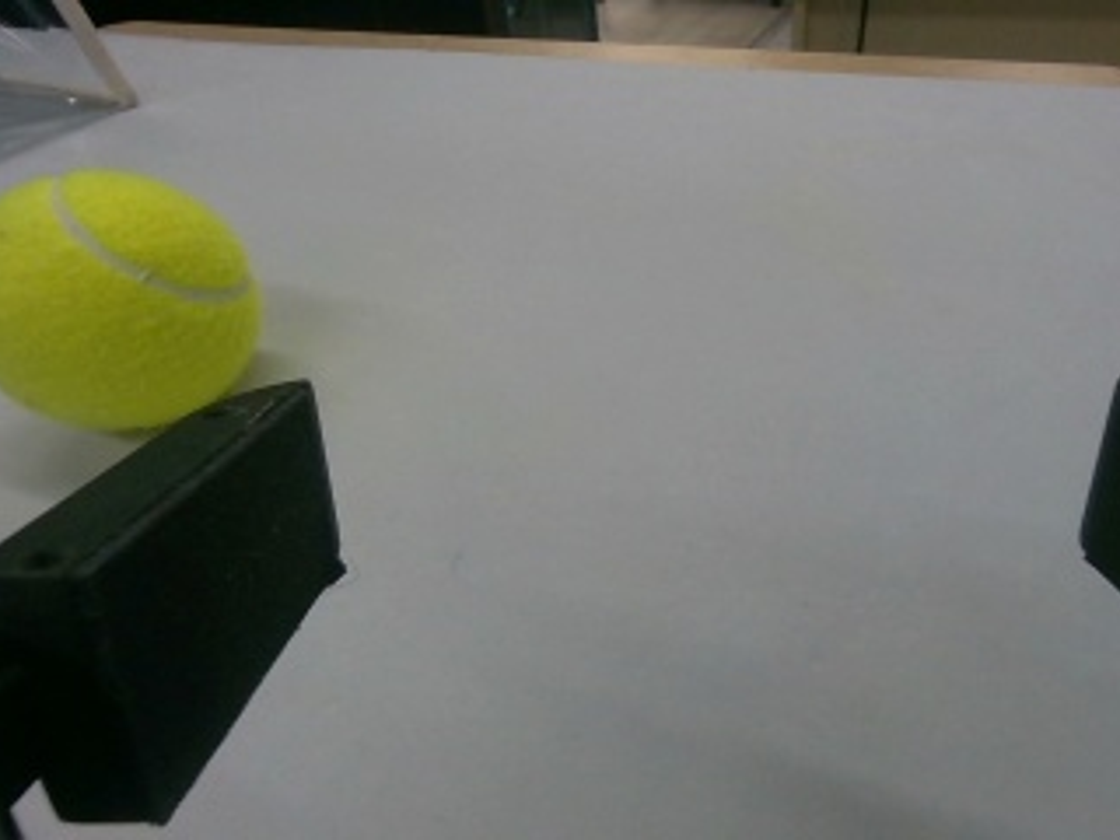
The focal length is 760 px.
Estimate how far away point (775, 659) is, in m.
0.145
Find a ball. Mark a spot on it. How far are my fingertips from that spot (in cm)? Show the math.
Where the fingertips would meet: pixel (713, 463), depth: about 11.2 cm
Ball: pixel (99, 299), depth: about 17.1 cm
Ahead = object depth - fingertip depth = 17.1 - 11.2 = 5.9 cm
Right of the fingertips: about -13.4 cm
Down from the fingertips: about -3.4 cm
Straight-line distance = sqrt(ahead^2 + right^2 + down^2) = sqrt(5.9^2 + (-13.4)^2 + (-3.4)^2) = 15.0 cm
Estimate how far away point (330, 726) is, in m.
0.142
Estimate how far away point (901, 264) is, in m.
0.244
